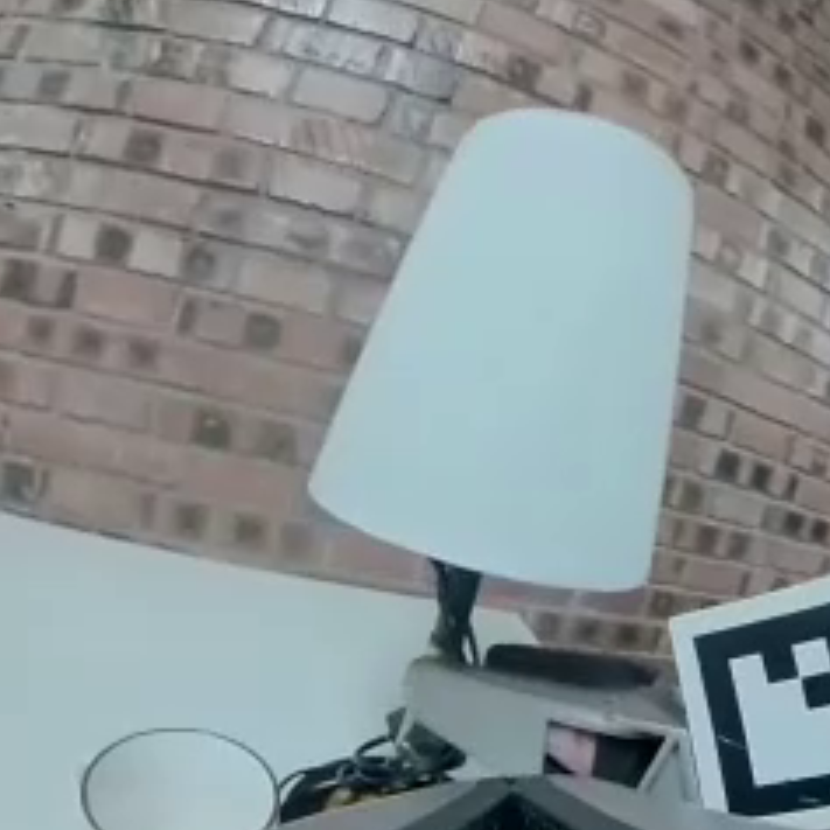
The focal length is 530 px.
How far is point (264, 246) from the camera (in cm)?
55.4
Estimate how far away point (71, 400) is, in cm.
52.8
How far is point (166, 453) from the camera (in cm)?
57.4
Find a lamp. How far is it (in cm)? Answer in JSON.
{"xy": [502, 418], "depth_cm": 17.1}
